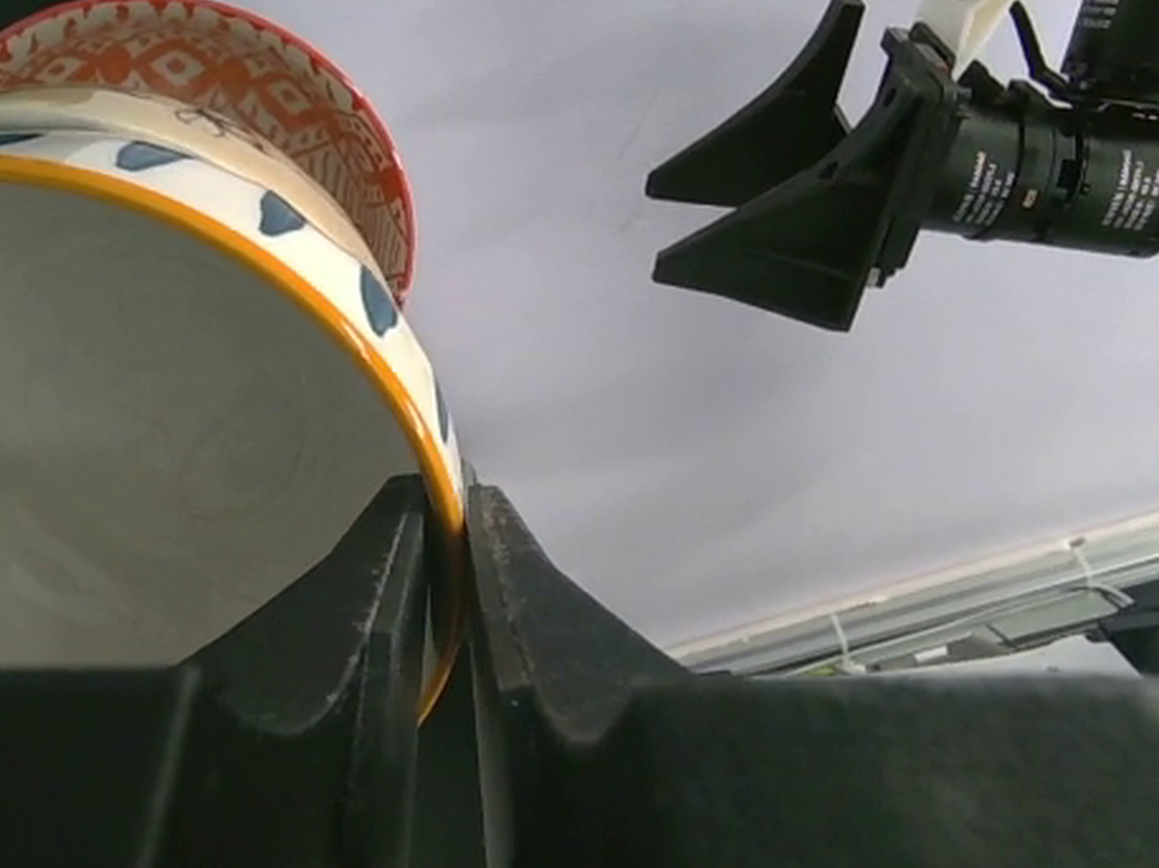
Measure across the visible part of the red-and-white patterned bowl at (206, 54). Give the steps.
Physical size: about 9.2 cm
Edges: (17, 22), (409, 192)
Apparent size = sqrt((409 - 17)^2 + (192 - 22)^2) = 427 px
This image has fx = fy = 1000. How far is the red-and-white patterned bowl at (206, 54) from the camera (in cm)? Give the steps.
Depth = focal length * physical size / apparent size = 1000 * 9.2 / 427 = 21.5 cm
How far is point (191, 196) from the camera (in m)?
0.123
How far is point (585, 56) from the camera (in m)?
0.592
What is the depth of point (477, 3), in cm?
57.1
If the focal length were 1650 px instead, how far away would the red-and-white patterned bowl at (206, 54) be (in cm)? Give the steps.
Depth = focal length * physical size / apparent size = 1650 * 9.2 / 427 = 35.6 cm
